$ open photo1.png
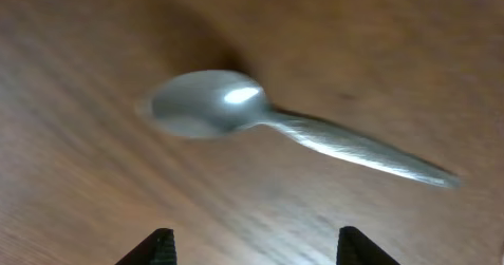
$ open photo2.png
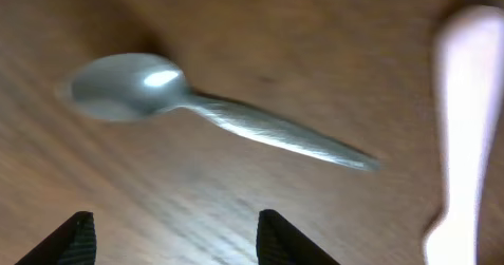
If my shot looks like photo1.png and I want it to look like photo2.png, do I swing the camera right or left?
right
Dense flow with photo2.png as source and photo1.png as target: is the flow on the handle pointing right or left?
right
